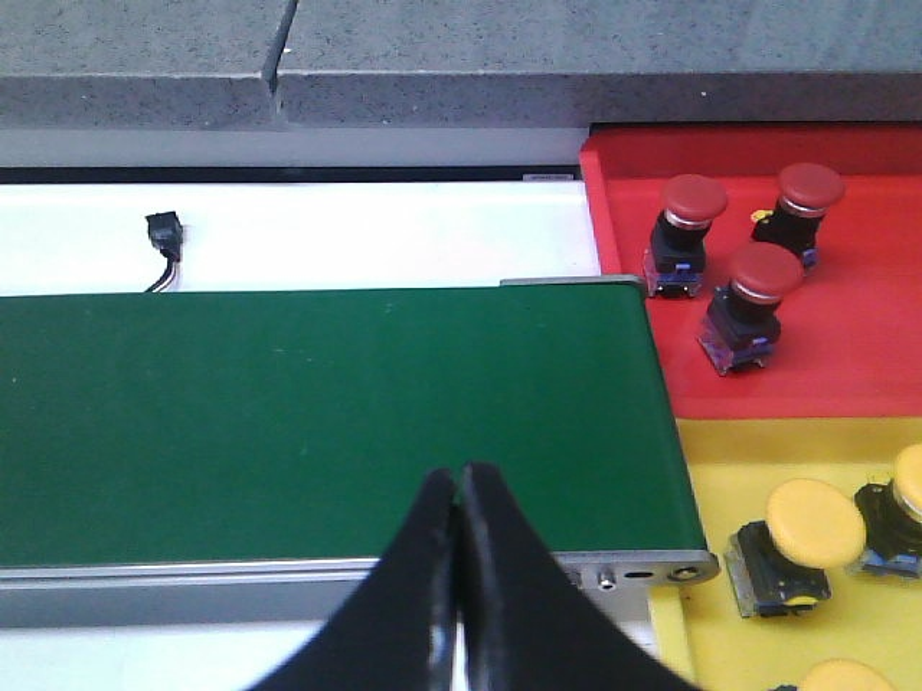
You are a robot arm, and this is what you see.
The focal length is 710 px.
- If the robot picked up the yellow button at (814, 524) and carried it to the red tray at (846, 360), would that object end up farther from the camera or closer to it than where it started? Return JSON.
- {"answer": "farther"}
- Looking at this image, is the gripper to the left of the yellow button? Return JSON.
- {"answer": true}
- In the image, is the red tray at (846, 360) up or down from the yellow tray at (725, 651)? Return JSON.
- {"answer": "up"}
- Does the yellow tray at (725, 651) need to move down or up in the image so that it reaches the yellow button? Return JSON.
- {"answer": "up"}
- After a forward step of 8 centimetres, would the gripper's fingertips sit beyond the yellow tray at (725, 651)? Return JSON.
- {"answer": false}
- With the gripper camera fixed, should the yellow tray at (725, 651) be shifted right or left to centre it horizontally? Return JSON.
- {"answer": "left"}
- Quick one: is the red tray at (846, 360) right or left of the gripper in the frame? Return JSON.
- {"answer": "right"}
